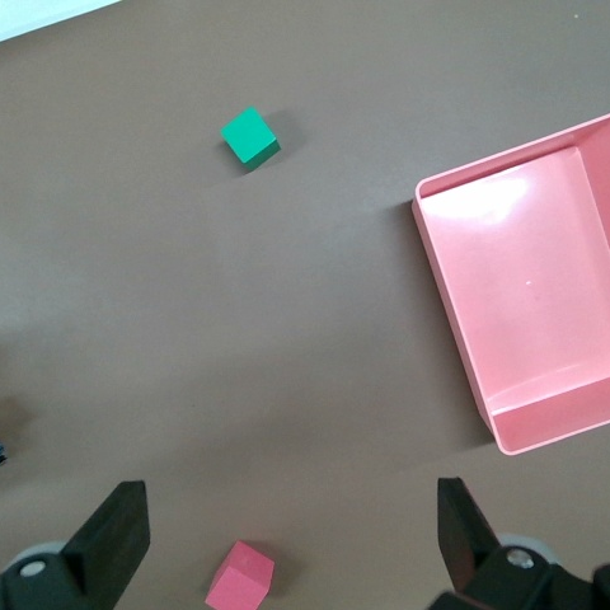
Query: Edge to edge, how wide is the green cube at <248, 134>? Report lengths in centimeters. Roughly is fine. Say it as you would aloud.
Result: five centimetres
